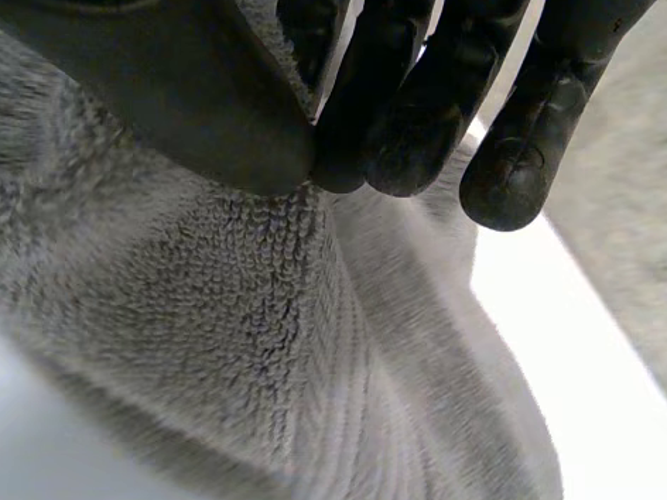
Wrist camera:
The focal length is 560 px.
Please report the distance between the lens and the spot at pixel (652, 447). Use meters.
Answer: about 0.482 meters
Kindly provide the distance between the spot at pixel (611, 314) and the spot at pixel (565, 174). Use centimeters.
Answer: about 16.7 centimeters
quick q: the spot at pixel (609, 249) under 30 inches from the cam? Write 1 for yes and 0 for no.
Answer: 1
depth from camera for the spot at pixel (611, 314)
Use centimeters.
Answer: about 61.8 centimeters
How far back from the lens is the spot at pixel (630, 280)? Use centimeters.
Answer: about 60.9 centimeters
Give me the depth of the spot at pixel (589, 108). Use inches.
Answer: about 24.8 inches
